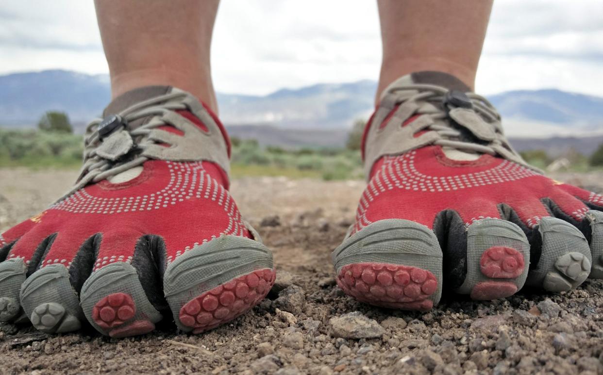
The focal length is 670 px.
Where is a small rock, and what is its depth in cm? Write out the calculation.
Pixel: (355, 327)
Edges: (329, 323), (384, 330)
Size in the image = sqrt((384 - 329)**2 + (330 - 323)**2) = 55 px
Actual size ~ 1.7 cm
Depth = focal length * actual size / size in the image = 670 * 1.7 / 55 = 20.7 cm
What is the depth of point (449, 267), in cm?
21.5
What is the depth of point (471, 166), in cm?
25.1
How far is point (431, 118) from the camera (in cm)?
28.4
